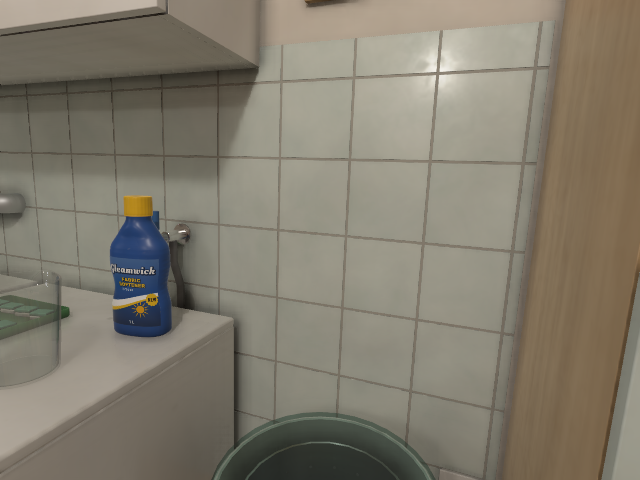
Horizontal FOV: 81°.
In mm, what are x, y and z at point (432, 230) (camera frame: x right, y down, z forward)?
(207, -18, 690)

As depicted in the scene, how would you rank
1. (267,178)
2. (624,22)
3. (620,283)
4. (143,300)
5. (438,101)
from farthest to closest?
1. (267,178)
2. (143,300)
3. (438,101)
4. (624,22)
5. (620,283)

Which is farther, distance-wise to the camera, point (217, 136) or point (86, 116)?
point (86, 116)

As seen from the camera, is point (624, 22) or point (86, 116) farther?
point (86, 116)

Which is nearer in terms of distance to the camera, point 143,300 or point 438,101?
point 438,101

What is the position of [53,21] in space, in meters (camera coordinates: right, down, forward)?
(-0.405, -0.332, 0.569)

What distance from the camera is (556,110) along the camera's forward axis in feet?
1.854

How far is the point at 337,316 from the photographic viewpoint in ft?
2.558

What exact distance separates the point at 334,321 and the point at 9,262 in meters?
1.023

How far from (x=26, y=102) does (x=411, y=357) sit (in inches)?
45.97

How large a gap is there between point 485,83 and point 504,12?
110 mm

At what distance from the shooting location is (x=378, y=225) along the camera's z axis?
2.373 feet

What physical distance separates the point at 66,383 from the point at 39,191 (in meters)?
0.715

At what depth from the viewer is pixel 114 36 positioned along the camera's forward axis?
617 mm

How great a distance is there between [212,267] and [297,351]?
0.901 feet

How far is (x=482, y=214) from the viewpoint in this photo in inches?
25.87

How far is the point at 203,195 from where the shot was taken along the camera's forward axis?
851mm

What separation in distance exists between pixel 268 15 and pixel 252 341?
2.267 feet

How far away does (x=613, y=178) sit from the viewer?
33.4cm

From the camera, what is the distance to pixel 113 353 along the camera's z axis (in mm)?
648

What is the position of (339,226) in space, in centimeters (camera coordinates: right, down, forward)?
(3.9, -2.7, 75.1)

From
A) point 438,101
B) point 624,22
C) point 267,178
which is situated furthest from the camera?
point 267,178

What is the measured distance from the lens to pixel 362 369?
0.777 metres
